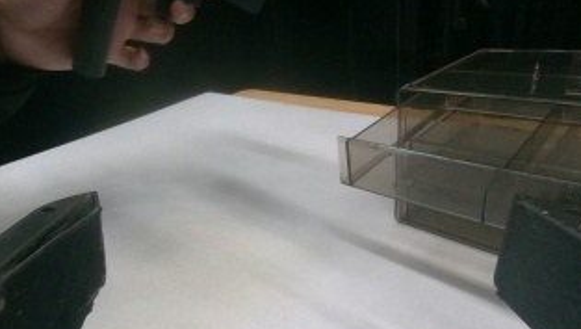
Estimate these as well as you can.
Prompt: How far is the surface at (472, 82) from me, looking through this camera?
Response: 31.0 centimeters

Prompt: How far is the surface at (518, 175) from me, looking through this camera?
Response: 17.1 centimeters

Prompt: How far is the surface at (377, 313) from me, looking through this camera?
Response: 23.4 centimeters

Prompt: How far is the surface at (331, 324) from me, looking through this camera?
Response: 22.9 centimeters

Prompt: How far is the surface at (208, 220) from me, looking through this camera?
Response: 34.5 centimeters

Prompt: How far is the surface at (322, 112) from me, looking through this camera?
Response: 58.2 centimeters

